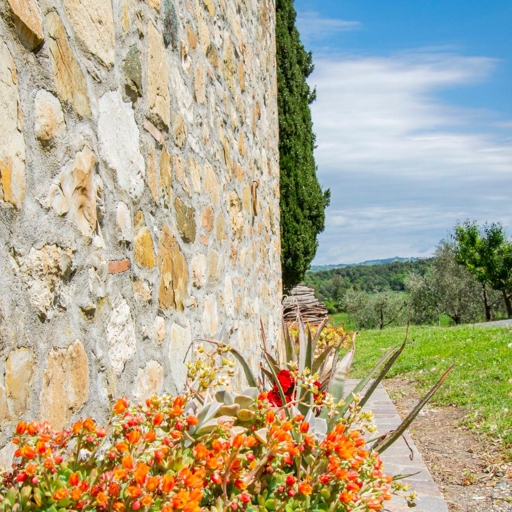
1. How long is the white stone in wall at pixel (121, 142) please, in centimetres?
I'd say 22.4 centimetres.
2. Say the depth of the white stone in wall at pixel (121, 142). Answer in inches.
Roughly 54.6 inches.
